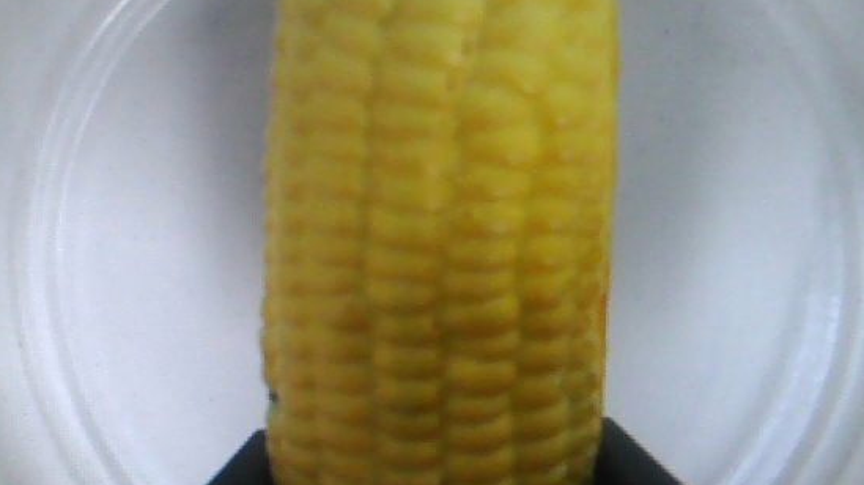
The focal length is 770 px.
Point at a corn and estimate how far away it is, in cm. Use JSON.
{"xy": [443, 133], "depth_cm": 8.5}
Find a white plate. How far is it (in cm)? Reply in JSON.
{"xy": [782, 359], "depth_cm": 15.2}
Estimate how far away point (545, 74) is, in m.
0.086
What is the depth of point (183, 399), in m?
0.166
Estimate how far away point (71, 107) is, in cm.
14.7
